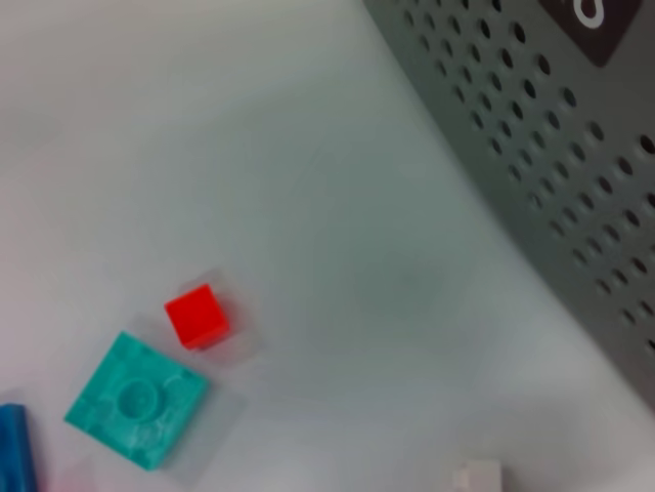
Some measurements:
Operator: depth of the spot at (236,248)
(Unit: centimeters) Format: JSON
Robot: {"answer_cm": 21.6}
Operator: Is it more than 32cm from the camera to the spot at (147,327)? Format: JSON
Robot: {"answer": false}
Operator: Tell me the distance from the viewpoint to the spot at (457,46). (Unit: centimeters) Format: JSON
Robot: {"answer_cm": 17.2}
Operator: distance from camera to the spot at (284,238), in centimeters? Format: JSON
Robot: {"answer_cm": 21.7}
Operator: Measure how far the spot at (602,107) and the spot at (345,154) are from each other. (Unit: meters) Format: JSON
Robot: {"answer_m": 0.109}
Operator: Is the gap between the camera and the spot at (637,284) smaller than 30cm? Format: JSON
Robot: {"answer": true}
